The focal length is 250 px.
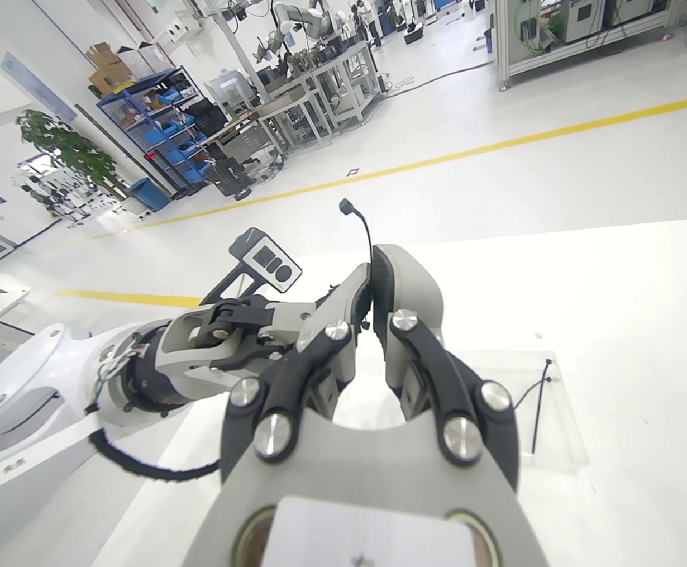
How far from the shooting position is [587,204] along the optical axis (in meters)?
1.120

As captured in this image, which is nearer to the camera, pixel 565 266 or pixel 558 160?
pixel 565 266

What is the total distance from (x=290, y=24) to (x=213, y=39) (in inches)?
88.29

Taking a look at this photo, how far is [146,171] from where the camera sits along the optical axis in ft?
14.874

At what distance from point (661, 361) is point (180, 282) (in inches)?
117.11

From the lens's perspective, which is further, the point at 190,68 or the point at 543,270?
the point at 190,68

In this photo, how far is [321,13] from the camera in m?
2.790

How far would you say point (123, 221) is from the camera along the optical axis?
502.7cm

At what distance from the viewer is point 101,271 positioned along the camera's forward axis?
3.733 meters

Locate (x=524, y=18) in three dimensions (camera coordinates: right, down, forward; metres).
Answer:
(1.572, -2.304, 1.785)

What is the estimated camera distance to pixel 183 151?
14.037ft

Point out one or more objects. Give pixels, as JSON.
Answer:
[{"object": "clear flat tray", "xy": [565, 431]}, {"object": "black zip tie", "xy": [346, 206]}]

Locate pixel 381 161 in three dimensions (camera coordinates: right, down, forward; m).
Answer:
(0.398, -1.254, 2.401)

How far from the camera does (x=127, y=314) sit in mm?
2555

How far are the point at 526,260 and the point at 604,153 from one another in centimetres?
173.0

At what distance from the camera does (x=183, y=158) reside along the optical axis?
4298 mm

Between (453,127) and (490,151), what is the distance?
0.679 m

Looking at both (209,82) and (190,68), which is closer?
(209,82)
